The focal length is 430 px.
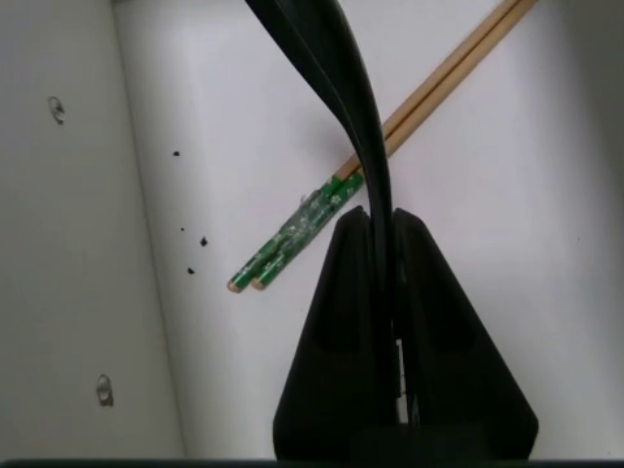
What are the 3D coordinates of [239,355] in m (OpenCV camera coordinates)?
(-0.032, 0.055, 0.194)

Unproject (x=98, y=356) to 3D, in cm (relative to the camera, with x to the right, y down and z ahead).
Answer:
(-7.2, 4.2, 14.9)

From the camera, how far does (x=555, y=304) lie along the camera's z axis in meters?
0.18

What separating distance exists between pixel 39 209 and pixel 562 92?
219mm

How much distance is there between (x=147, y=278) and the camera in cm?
19.3

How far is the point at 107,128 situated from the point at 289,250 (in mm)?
94

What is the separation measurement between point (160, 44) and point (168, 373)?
15.8 centimetres

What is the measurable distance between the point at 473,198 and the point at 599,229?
60 millimetres

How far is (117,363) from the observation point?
0.16 m

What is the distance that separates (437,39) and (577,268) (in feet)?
0.42

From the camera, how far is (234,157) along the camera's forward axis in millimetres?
204

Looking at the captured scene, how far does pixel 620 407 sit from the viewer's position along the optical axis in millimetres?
172

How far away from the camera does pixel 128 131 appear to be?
20.7cm

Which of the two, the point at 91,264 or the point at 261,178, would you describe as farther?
the point at 261,178

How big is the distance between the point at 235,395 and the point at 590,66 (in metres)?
0.23

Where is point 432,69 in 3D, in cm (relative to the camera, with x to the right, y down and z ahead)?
(5.8, -7.9, 19.8)

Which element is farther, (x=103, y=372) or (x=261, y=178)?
(x=261, y=178)

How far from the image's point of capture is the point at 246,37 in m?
0.21

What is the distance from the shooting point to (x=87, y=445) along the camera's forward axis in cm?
13.6

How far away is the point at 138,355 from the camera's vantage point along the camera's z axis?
17.3cm
